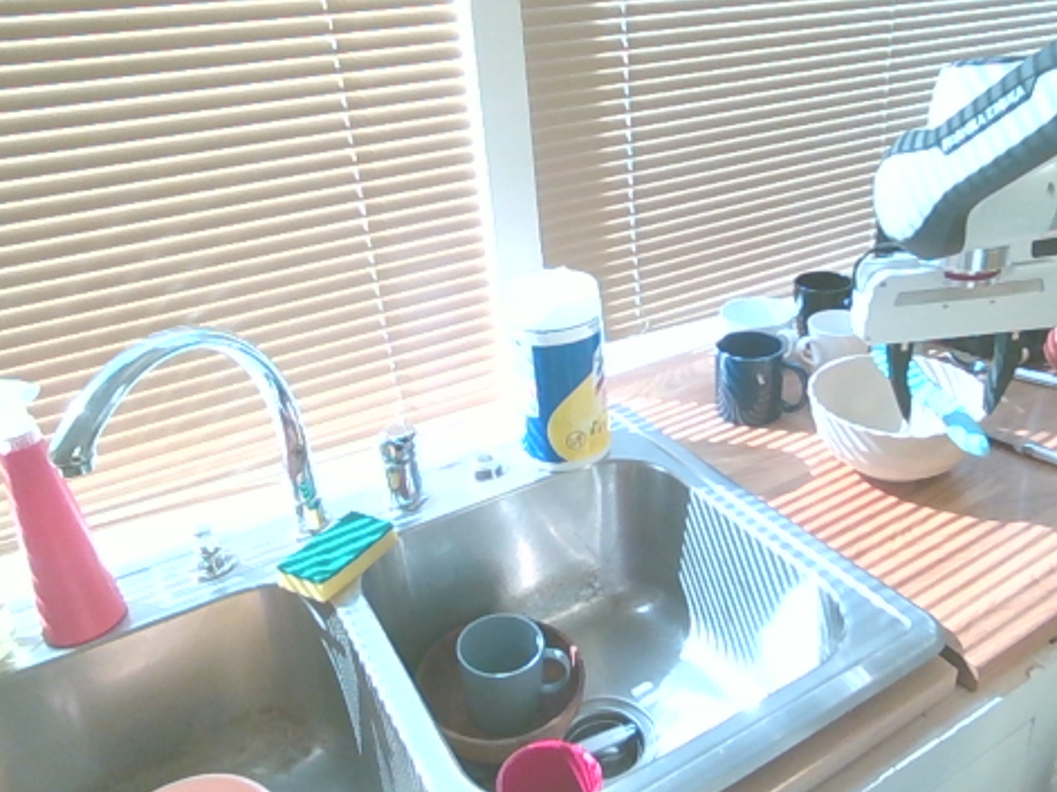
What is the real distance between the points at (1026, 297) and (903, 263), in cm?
11.9
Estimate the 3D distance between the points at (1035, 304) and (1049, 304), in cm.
1.3
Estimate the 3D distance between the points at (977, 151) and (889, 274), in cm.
23.0
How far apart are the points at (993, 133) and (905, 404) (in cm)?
36.8
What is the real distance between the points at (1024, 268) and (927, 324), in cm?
9.5
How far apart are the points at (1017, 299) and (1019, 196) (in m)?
0.205
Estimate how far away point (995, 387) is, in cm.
86.0
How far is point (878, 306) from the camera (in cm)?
80.7
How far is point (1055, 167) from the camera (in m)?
0.636
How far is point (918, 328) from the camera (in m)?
0.819
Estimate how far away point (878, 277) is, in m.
0.795
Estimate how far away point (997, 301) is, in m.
0.809
